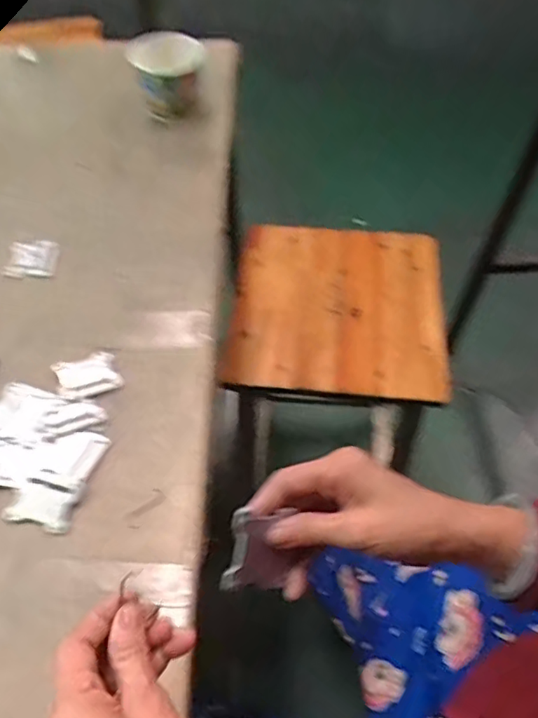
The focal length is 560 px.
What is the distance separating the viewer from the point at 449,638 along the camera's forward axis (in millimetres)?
467

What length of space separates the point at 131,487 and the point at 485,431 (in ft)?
3.349

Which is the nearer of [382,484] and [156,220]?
[382,484]

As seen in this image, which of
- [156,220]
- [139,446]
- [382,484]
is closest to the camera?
[382,484]

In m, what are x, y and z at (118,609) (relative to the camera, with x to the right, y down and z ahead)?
(-0.081, 0.135, 0.302)

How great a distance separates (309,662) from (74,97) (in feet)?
3.157

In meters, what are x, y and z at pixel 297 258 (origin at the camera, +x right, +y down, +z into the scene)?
(0.042, -0.149, 0.829)

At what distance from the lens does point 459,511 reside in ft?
1.105

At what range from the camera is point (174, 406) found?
522 mm

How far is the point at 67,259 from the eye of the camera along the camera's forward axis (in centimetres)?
62.7

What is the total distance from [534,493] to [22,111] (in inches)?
49.80

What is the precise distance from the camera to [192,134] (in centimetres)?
72.9

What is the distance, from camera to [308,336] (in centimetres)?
75.7

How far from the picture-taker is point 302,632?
937 mm

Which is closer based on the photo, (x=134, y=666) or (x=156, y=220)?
(x=134, y=666)

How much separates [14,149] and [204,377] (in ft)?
1.424

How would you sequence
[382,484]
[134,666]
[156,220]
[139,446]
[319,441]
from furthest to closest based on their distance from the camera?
[319,441]
[156,220]
[139,446]
[382,484]
[134,666]

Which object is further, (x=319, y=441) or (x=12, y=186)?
(x=319, y=441)

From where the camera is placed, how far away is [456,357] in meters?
1.385

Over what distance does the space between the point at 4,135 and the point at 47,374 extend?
16.05 inches

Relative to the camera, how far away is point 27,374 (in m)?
0.537

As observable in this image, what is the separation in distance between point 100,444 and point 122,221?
27.6cm

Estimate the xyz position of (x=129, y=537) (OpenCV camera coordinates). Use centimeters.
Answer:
(-11.3, 14.4, 45.3)
